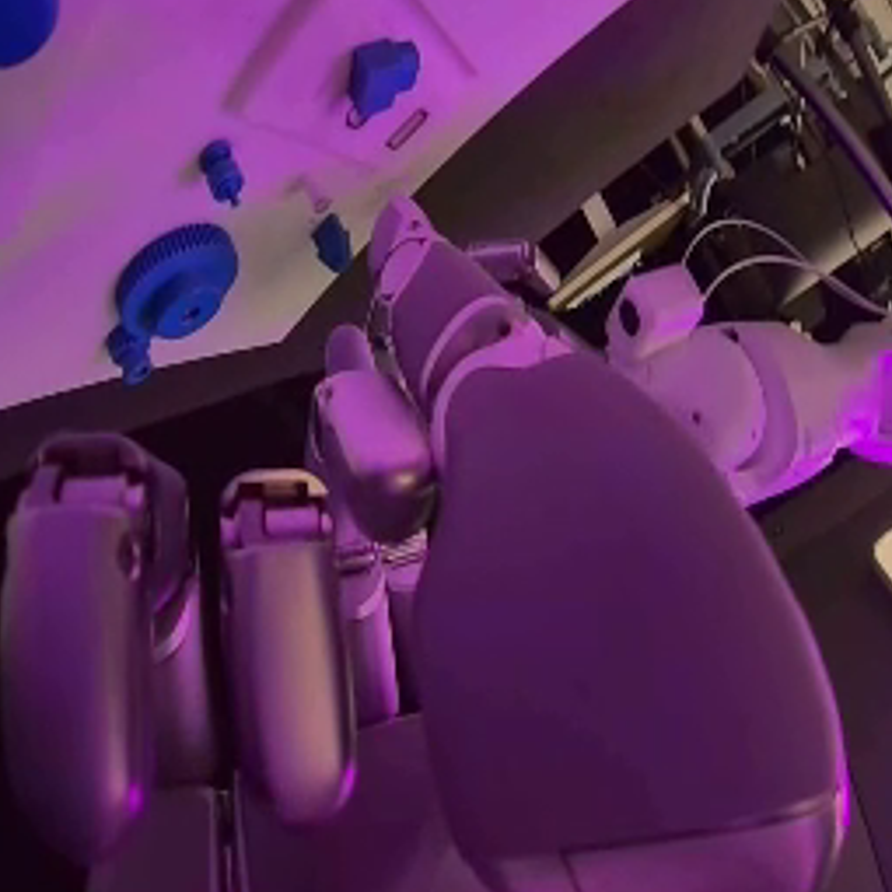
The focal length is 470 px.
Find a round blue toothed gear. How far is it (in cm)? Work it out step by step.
Position in the image: (180, 278)
Edges: (176, 229), (176, 337)
Span in pixels = 337 - 229 = 108 px
Actual span ≈ 4.4 cm
Depth = focal length * actual span / span in pixels = 470 * 4.4 / 108 = 19.1 cm
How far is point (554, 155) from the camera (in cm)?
40.7
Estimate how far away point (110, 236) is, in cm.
14.4
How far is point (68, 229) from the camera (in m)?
0.12
